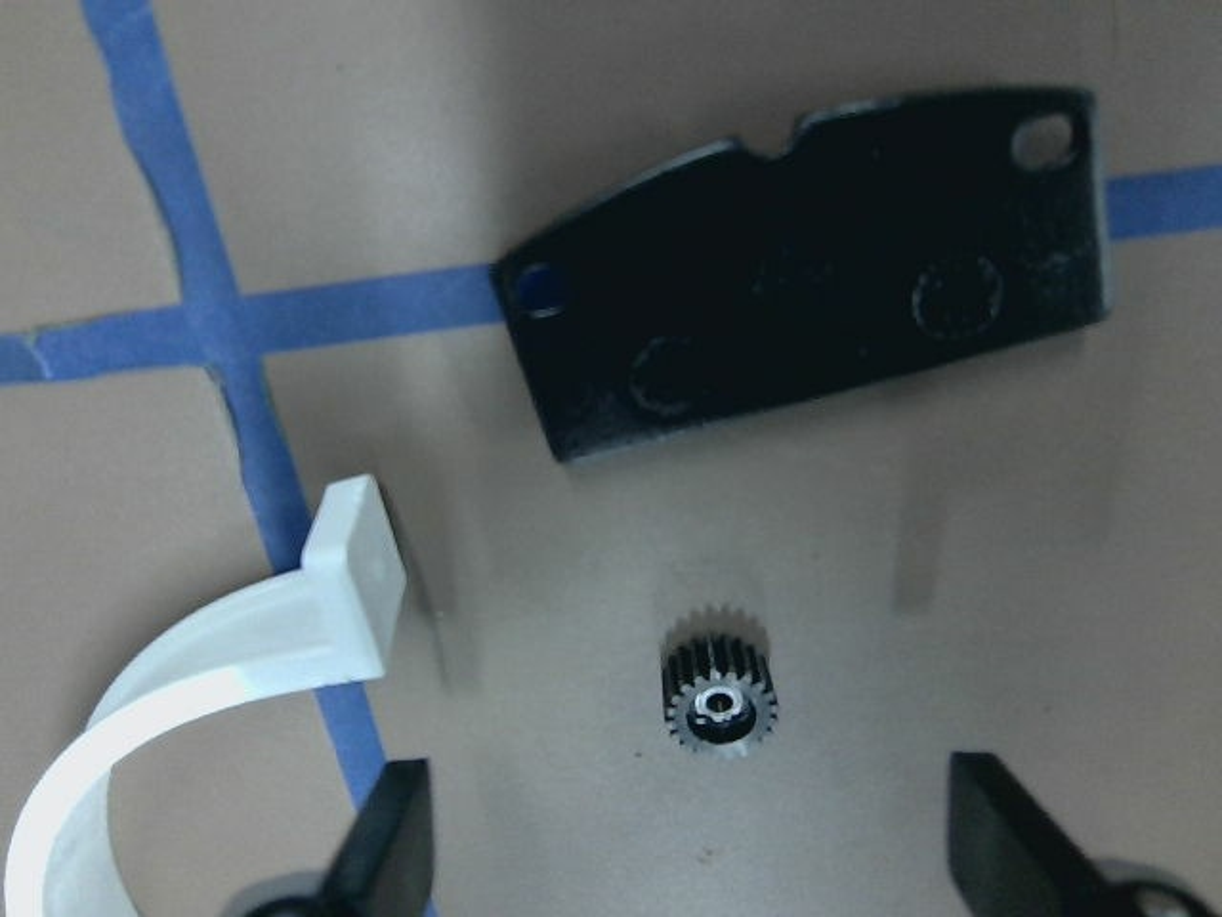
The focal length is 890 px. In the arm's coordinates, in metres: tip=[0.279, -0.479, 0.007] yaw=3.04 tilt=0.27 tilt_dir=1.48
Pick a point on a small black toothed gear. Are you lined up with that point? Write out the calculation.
Small black toothed gear: pixel (718, 696)
Where the gripper would land: (681, 750)
Error right in the image ≈ 0.007 m
Error up in the image ≈ 0.010 m
Image right, in the arm's axes = (cos(yaw), sin(yaw)) = (cos(3.04), sin(3.04)) = (-0.995, 0.101)
Image up, in the arm's axes = (-sin(yaw), cos(yaw)) = (-0.101, -0.995)
Move = error right * image right + error up * image up = 0.007 * (-0.995, 0.101) + 0.010 * (-0.101, -0.995) = (-0.008, -0.009) m
New position = tip + move = (0.279, -0.479) + (-0.008, -0.009) = (0.271, -0.488) m
Distance to move = sqrt((-0.008)^2 + (-0.009)^2) = 0.012 m
Lined up (within 0.02 m)? 0.012 < 0.02, so yes
